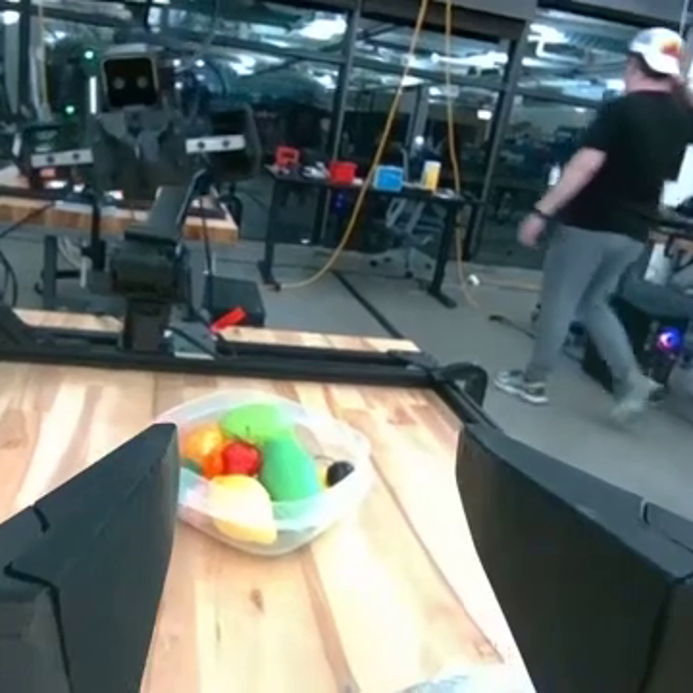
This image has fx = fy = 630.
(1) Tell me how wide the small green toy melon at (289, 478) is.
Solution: Maybe 4 cm.
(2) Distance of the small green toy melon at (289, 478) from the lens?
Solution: Somewhere near 46 cm.
